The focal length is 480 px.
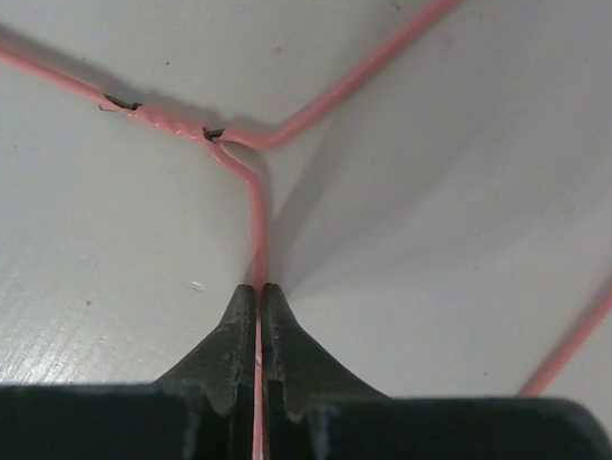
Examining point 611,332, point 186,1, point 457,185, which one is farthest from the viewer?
point 611,332

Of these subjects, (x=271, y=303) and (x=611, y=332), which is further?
(x=611, y=332)

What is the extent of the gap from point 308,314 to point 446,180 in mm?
59

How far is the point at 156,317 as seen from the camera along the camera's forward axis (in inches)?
5.94

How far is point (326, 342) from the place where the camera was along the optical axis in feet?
0.52

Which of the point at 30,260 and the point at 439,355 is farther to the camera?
the point at 439,355

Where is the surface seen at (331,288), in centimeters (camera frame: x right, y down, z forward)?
(0.8, 1.9, 15.3)

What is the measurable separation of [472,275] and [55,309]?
133mm

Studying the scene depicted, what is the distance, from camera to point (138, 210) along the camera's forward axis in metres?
0.14

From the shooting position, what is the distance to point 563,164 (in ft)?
0.48

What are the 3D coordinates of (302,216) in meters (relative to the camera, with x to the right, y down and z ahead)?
(-0.001, -0.004, 0.145)

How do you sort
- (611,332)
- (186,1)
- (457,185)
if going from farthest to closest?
(611,332), (457,185), (186,1)

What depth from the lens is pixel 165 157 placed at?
135 millimetres

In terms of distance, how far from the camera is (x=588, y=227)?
0.15 meters

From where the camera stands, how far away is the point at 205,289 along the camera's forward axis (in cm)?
14.9

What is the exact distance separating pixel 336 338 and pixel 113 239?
0.255ft

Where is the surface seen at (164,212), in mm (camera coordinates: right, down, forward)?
(-42, -5, 140)

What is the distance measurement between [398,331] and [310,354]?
0.08 metres

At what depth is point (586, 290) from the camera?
0.16 meters

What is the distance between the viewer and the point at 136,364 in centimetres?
15.6

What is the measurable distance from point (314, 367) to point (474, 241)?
0.09 meters

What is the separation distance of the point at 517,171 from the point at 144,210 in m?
0.11
